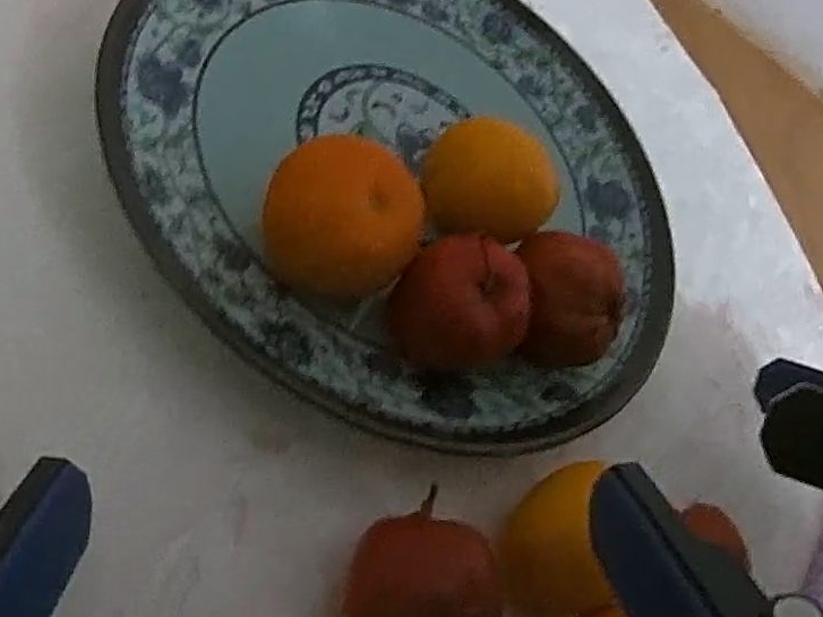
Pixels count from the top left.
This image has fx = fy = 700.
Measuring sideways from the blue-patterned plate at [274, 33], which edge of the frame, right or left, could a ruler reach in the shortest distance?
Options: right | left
left
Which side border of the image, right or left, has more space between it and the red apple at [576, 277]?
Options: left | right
left
